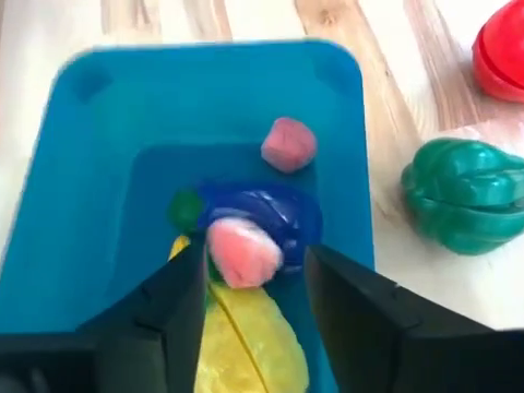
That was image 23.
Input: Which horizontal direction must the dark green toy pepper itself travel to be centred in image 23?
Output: left
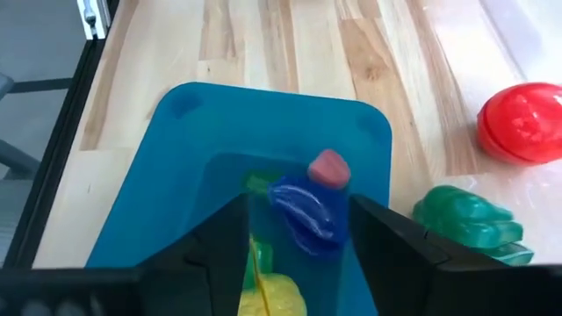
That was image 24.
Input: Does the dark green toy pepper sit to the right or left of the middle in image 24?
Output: right
